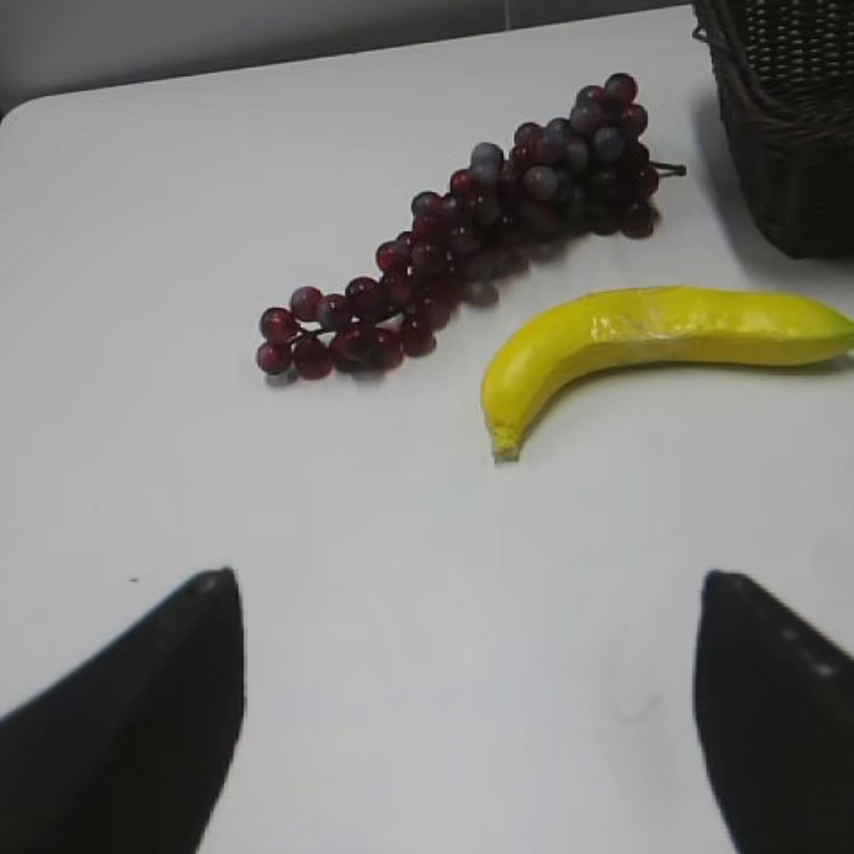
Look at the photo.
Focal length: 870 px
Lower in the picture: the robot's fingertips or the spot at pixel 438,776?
the spot at pixel 438,776
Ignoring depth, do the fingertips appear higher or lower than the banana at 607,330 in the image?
lower
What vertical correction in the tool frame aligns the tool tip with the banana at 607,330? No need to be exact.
down: 0.04 meters
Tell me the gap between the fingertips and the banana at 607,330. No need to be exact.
0.29 meters
